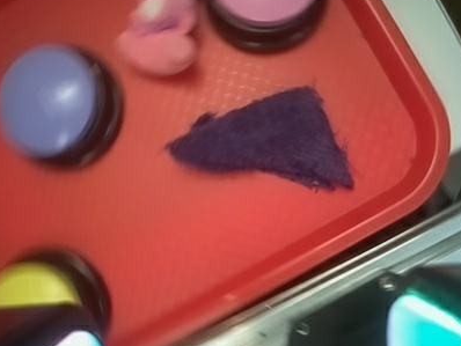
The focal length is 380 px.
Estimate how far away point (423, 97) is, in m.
0.25
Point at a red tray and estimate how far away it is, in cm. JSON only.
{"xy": [187, 244], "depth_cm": 27.2}
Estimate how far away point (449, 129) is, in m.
0.25
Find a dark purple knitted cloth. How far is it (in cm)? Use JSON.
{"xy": [282, 137], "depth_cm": 25.2}
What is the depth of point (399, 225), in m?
0.26
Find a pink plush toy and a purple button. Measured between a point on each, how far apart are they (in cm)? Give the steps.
Pink plush toy: at (155, 42), depth ≈ 24.7 cm
Purple button: at (48, 100), depth ≈ 24.4 cm
Gap across the image ≈ 8.0 cm
Depth gap = 24.7 - 24.4 = 0.3 cm
Distance = √(gap across the image² + depth gap²) = √(8.0² + 0.3²) = 8.0 cm
